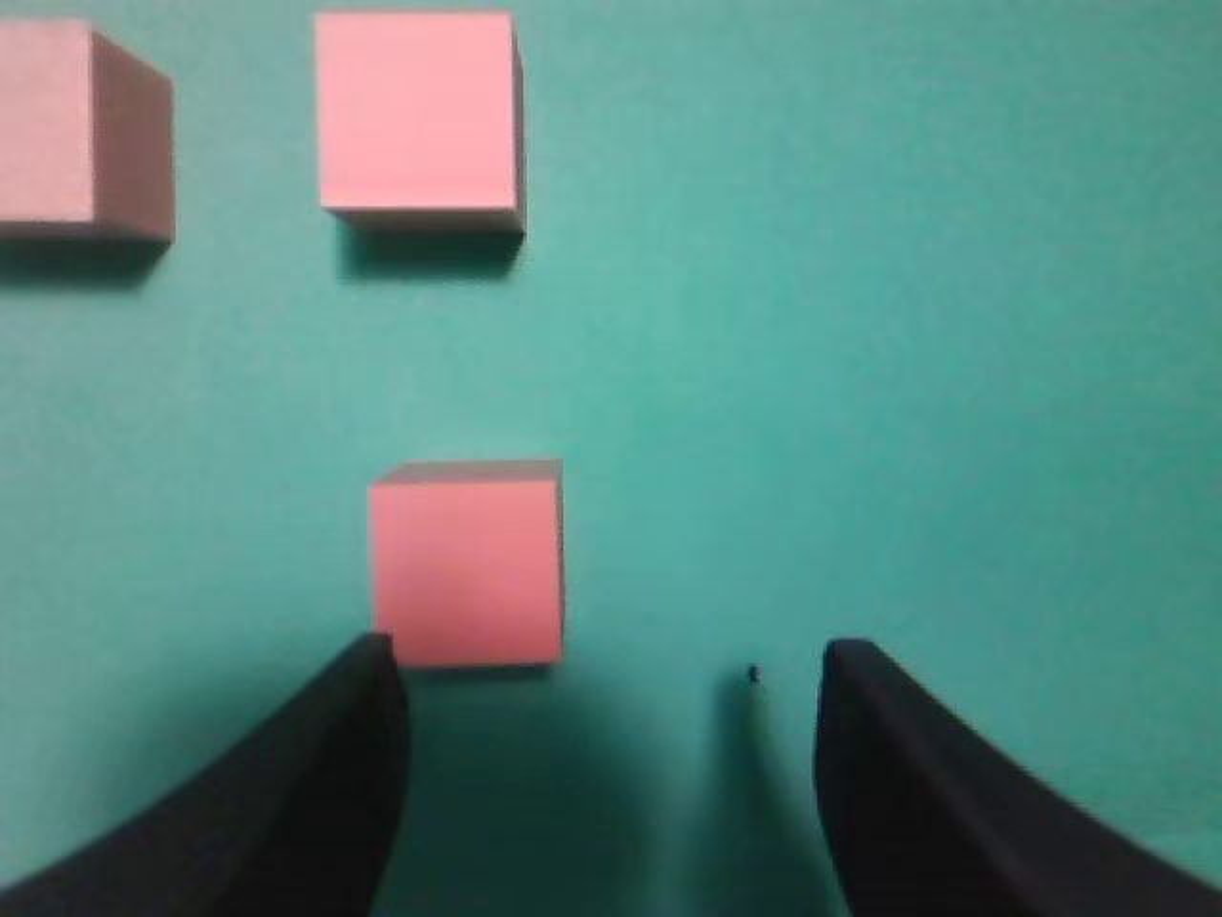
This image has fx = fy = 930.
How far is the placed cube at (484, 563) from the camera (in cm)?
14.8
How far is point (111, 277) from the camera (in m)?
0.174
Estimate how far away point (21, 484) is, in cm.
17.8
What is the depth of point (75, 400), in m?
0.177
